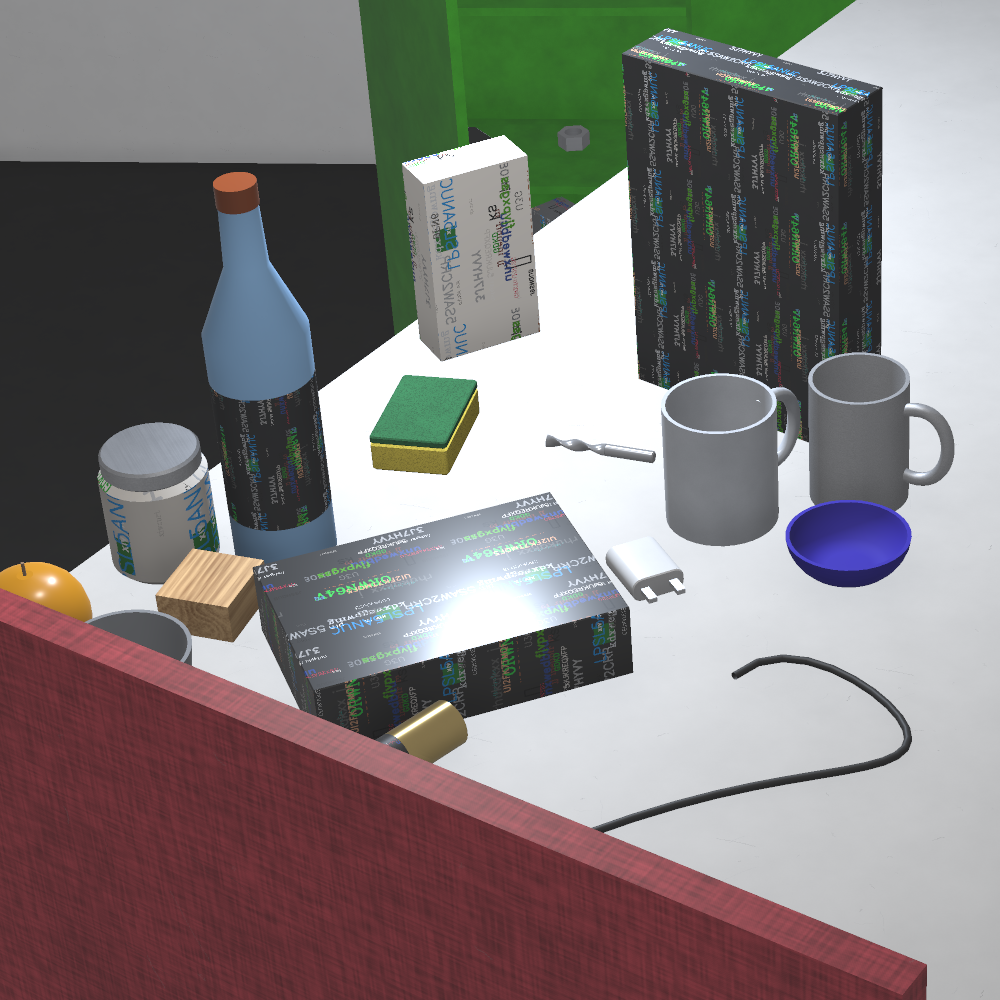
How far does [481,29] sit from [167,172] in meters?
0.823

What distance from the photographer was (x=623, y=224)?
7.829ft

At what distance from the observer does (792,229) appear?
6.477 ft

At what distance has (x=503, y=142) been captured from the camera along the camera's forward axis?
2169mm

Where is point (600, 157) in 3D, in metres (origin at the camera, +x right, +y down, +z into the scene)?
(0.139, -0.475, 3.747)

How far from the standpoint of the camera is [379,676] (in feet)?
5.805

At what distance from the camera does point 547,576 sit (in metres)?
1.846

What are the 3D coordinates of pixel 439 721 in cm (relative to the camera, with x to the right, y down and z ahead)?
(-3.9, 14.4, 176.2)

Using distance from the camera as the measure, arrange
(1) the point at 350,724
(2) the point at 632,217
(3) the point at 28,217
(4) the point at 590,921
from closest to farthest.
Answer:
(4) the point at 590,921, (1) the point at 350,724, (2) the point at 632,217, (3) the point at 28,217

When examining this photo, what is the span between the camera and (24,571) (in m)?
1.858

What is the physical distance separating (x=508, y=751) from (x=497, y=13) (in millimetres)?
1950

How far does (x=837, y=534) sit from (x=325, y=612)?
382mm

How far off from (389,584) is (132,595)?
0.724ft

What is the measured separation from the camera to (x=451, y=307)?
2.187 m

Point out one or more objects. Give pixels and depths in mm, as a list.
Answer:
- box (750,214): 1996 mm

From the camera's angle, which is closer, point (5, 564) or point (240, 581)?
point (240, 581)

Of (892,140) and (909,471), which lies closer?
(909,471)

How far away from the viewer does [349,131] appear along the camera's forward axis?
14.341 feet
